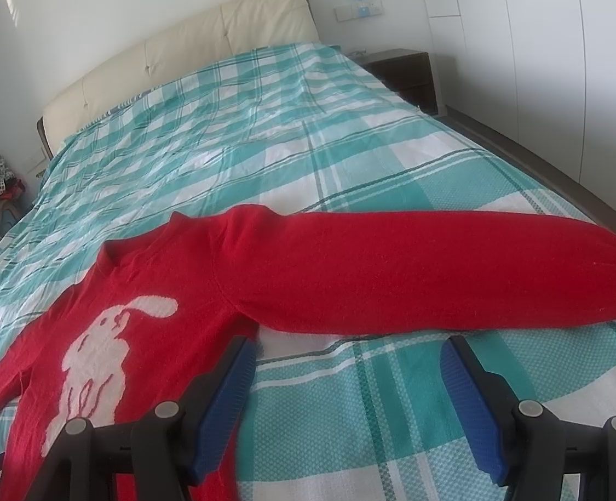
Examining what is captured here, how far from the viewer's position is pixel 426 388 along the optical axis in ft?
0.60

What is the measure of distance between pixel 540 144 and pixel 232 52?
1.41 m

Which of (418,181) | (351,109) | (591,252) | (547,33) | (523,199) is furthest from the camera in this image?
(547,33)

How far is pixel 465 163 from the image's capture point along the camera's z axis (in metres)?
0.31

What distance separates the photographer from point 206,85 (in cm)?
130.5

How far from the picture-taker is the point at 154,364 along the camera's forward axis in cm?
27.2

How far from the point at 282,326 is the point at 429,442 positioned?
0.14 m

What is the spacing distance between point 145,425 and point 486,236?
0.812ft

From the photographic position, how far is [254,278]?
0.30 m

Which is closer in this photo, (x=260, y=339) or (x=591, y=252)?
(x=591, y=252)

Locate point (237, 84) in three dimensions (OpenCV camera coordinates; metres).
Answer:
(-0.311, -0.690, 1.279)

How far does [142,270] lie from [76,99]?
5.702 ft

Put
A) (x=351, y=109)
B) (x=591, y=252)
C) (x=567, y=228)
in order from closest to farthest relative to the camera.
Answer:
(x=591, y=252), (x=567, y=228), (x=351, y=109)

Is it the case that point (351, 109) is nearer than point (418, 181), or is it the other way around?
point (418, 181)

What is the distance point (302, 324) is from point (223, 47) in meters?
1.58

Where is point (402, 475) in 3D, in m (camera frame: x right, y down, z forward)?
(0.048, 0.122, 0.148)

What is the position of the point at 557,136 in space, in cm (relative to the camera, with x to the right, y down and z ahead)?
(86.3, -41.2, 89.9)

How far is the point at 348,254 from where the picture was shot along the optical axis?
0.28 meters

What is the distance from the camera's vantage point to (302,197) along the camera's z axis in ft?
1.27

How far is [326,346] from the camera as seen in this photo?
0.24m

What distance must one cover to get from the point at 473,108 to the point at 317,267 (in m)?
1.61

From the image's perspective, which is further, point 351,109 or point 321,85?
point 321,85

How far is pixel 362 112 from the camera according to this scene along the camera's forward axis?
581 mm
